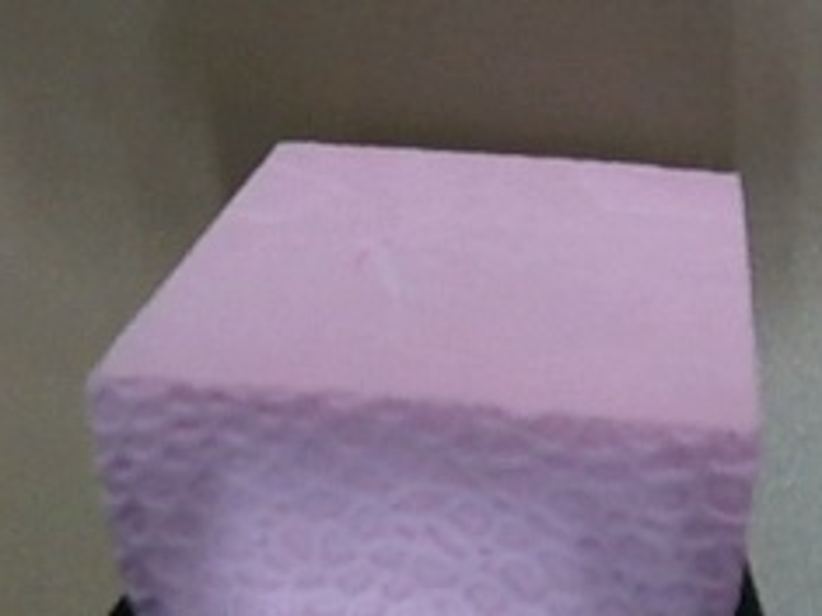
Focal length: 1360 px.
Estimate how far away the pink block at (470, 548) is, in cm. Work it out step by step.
True size ≈ 5.7 cm
Edge pixels: (114, 525), (739, 567)
Size in pixels = √((739 − 114)² + (567 − 525)²) = 626 px
Distance = focal length × true size / size in pixels = 1360 × 5.7 / 626 = 12.4 cm
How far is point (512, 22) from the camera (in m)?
0.174
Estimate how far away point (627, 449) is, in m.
0.115
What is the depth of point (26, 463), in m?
0.206
